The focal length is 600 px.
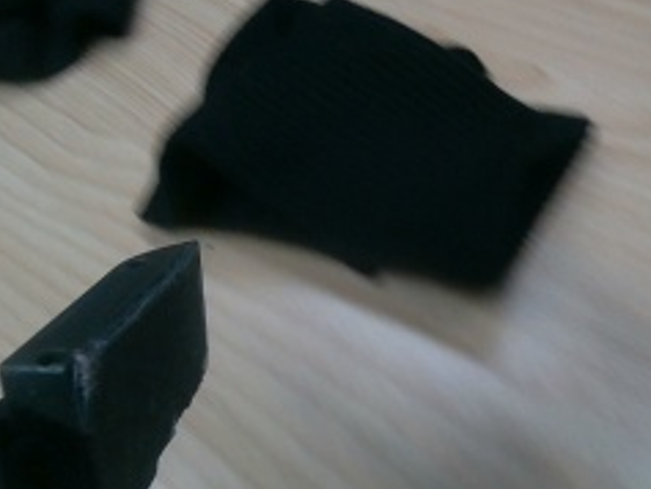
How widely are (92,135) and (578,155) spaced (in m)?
0.16

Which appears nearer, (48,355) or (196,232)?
(48,355)

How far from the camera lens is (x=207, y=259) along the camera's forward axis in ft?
0.57

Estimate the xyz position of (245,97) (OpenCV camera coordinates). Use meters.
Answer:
(-0.022, -0.042, 0.174)

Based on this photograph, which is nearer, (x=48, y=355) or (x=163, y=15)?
(x=48, y=355)

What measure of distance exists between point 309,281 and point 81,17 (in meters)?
0.14

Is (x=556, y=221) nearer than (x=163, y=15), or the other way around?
(x=556, y=221)

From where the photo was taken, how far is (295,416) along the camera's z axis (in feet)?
0.47

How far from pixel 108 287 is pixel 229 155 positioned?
0.289ft

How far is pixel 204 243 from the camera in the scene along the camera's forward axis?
17.6 centimetres

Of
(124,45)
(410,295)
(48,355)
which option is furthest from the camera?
(124,45)

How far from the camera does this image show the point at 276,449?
140 millimetres

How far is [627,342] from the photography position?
0.451ft

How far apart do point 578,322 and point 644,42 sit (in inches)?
4.27

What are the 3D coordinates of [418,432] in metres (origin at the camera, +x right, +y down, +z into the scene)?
(0.022, 0.043, 0.136)

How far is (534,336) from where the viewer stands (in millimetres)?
143

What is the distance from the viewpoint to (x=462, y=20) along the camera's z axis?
0.21 metres

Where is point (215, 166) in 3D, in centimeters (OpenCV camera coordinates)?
(-3.0, -2.2, 17.1)

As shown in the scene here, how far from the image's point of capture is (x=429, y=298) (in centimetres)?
15.3

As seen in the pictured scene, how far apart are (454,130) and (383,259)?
1.61 inches

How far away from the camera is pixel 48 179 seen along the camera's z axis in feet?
0.66

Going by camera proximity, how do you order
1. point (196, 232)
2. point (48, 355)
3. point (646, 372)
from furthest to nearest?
point (196, 232) → point (646, 372) → point (48, 355)
